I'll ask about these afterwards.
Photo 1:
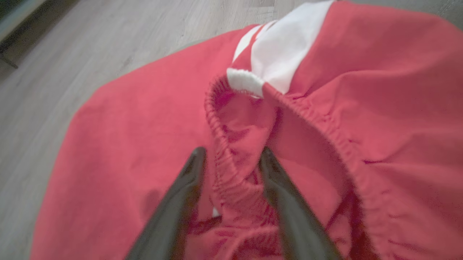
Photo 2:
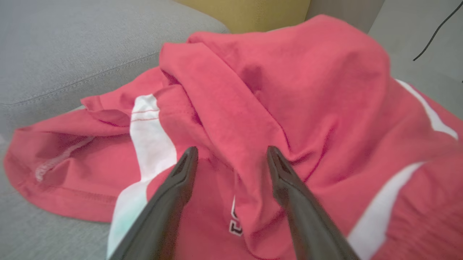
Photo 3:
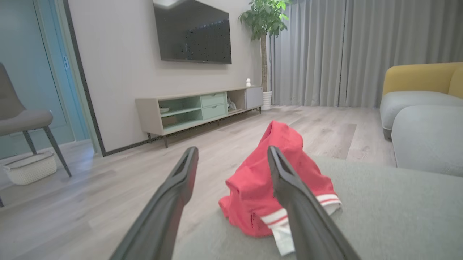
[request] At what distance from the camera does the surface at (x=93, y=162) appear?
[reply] 157.8 centimetres
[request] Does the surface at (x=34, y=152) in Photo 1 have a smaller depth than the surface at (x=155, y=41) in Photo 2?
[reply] no
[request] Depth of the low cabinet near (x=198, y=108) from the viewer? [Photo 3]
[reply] 205.4 centimetres
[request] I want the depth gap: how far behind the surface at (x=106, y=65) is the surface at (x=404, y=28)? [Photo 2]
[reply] 33.9 centimetres
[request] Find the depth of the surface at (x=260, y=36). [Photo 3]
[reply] 319.5 centimetres
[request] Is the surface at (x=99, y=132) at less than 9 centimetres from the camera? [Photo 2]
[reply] no
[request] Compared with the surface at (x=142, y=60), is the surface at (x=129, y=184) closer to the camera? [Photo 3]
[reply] yes
